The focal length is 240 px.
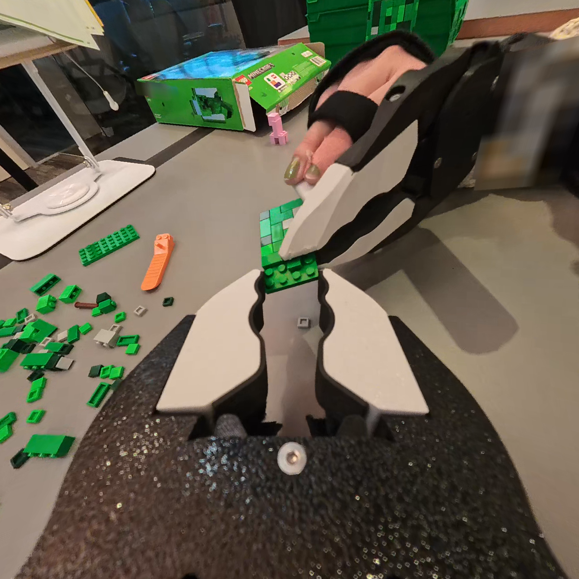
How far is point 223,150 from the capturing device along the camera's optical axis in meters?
0.408

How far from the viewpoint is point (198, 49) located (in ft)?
9.747

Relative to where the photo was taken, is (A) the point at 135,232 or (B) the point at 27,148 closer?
(A) the point at 135,232

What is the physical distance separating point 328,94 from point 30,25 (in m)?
0.329

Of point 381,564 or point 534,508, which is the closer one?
point 381,564

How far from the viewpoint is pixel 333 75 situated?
15.7 cm

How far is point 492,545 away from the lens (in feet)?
0.129

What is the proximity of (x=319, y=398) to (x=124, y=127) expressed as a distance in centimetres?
340.0

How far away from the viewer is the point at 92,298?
0.236 meters

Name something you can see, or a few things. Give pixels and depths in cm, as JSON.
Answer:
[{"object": "small grey tile", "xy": [303, 323], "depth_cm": 18.6}, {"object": "grey table", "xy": [438, 313], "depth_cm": 17.5}, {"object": "orange brick separator", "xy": [158, 266], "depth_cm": 24.3}, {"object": "long green plate", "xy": [109, 244], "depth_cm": 28.1}, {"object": "green lego plate", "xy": [289, 275], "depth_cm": 13.8}]

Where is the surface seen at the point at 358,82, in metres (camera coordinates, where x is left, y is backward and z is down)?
(-0.040, -0.139, -0.118)

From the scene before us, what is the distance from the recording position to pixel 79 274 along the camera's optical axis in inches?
10.29

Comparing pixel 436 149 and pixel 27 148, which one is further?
pixel 27 148

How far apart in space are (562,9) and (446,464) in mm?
881

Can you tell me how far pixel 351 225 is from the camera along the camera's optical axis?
5.94 inches

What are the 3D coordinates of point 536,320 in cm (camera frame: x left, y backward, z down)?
(-16.4, -16.1, 2.1)

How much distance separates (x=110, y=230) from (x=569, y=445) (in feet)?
1.437

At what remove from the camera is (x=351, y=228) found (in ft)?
0.492
